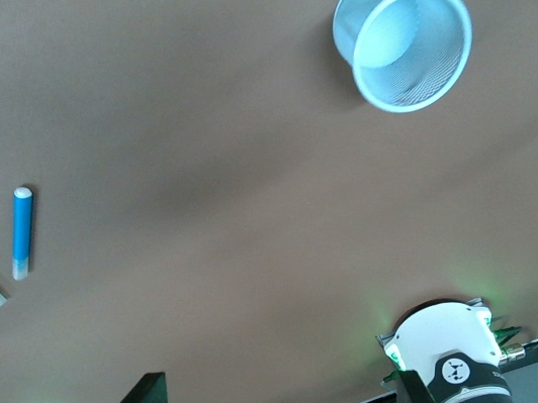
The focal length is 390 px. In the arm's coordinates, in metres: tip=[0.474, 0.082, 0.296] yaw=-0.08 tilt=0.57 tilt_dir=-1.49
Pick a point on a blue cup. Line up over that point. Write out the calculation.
Blue cup: at (404, 48)
Spot straight below the gripper: (262, 108)
Offset right in the image ≈ 0.138 m
Offset up in the image ≈ 0.055 m
Image right, in the arm's axes = (cos(yaw), sin(yaw)) = (cos(-0.08), sin(-0.08)) = (0.997, -0.080)
Image up, in the arm's axes = (-sin(yaw), cos(yaw)) = (0.080, 0.997)
Move = offset right · image right + offset up · image up = 0.138 · (0.997, -0.080) + 0.055 · (0.080, 0.997) = (0.142, 0.044) m
New position = tip + move = (0.474, 0.082) + (0.142, 0.044) = (0.616, 0.126) m
Length of the move = √(0.142² + 0.044²) = 0.149 m
Lined up to begin with (within 0.02 m)? 0.149 ≥ 0.02, so no
